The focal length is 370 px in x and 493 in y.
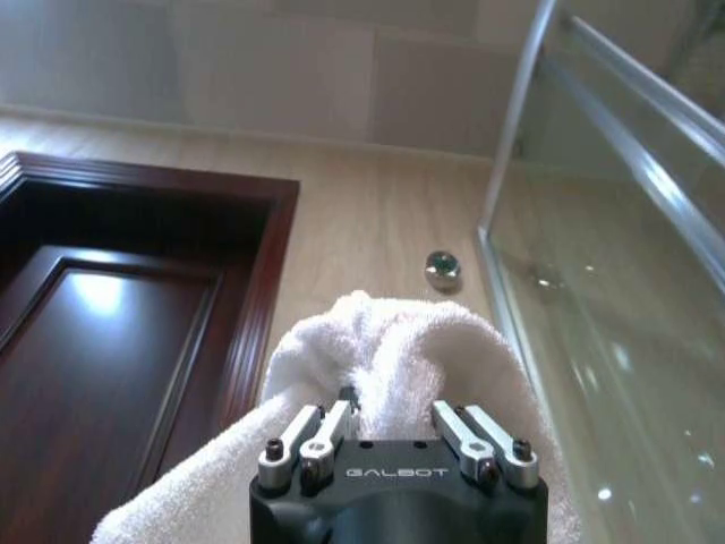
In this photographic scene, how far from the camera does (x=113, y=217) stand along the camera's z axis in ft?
3.467

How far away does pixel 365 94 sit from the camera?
1208 mm

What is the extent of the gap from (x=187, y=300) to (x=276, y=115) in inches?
21.98

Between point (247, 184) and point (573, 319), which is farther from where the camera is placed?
point (247, 184)

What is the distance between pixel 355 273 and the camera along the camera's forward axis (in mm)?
927

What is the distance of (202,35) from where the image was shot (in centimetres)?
112.6

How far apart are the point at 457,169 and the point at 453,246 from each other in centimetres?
33.8

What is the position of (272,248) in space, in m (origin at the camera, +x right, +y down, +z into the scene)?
(-0.242, -0.056, 0.935)

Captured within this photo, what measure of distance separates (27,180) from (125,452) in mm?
711

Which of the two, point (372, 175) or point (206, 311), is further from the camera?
point (372, 175)

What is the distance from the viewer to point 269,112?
1238 mm

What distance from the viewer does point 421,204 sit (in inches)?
44.45

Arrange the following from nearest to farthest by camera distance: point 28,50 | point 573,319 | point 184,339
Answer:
point 573,319 < point 184,339 < point 28,50

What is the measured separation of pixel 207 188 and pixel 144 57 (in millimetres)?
429

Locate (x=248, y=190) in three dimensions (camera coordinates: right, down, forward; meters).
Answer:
(-0.344, -0.190, 1.063)

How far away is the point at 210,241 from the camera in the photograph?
1.089 m

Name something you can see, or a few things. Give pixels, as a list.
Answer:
- towel (391, 346)
- glass shower screen (613, 261)

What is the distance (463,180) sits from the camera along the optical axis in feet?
4.033
